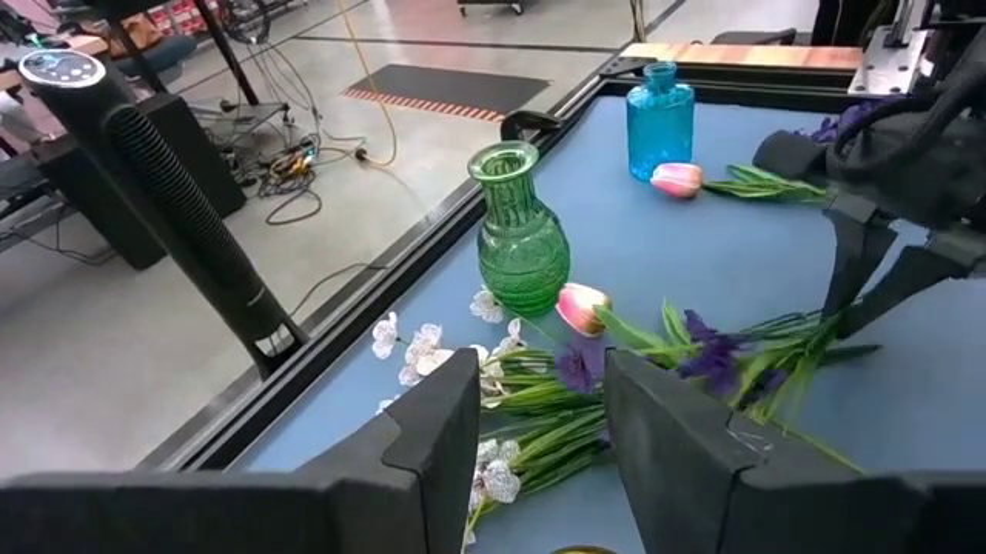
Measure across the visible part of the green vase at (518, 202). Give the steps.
Real span ≈ 13.6 cm
Edge pixels: (511, 142), (531, 315)
Span in the image = √((531 − 511)² + (315 − 142)²) = 174 px
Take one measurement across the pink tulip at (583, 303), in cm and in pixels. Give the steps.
Real span ≈ 3.3 cm
Edge pixels: (575, 329), (589, 288)
Span in the image = √((589 − 575)² + (329 − 288)²) = 43 px
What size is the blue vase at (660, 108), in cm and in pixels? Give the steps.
Real span ≈ 9.4 cm
Edge pixels: (660, 62), (660, 163)
Span in the image = 163 − 62 = 101 px
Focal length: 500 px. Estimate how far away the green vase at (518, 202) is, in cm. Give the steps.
Distance = focal length × real span ÷ span in the image = 500 × 13.6 ÷ 174 = 39.1 cm
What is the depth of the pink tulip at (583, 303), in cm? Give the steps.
Distance = focal length × real span ÷ span in the image = 500 × 3.3 ÷ 43 = 38.4 cm
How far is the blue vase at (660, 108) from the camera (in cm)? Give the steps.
Distance = focal length × real span ÷ span in the image = 500 × 9.4 ÷ 101 = 46.5 cm
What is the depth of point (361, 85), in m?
3.473
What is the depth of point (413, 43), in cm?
388.2
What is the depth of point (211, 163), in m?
2.365
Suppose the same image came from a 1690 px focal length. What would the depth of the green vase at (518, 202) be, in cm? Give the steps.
Distance = focal length × real span ÷ span in the image = 1690 × 13.6 ÷ 174 = 132.1 cm
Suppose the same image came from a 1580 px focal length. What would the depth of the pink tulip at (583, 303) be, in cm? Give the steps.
Distance = focal length × real span ÷ span in the image = 1580 × 3.3 ÷ 43 = 121.3 cm
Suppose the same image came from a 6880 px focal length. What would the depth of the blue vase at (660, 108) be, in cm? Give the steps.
Distance = focal length × real span ÷ span in the image = 6880 × 9.4 ÷ 101 = 640.3 cm
